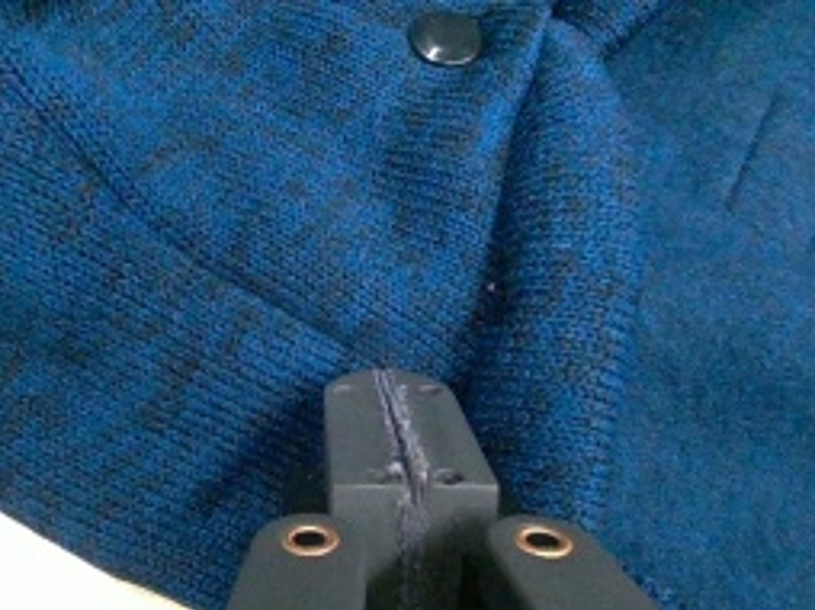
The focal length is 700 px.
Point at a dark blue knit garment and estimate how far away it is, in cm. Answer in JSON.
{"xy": [88, 216], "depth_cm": 10.1}
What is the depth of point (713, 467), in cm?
10.4
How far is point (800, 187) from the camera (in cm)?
12.8
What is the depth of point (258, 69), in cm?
11.8
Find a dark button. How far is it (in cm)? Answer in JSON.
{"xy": [447, 33], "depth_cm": 13.2}
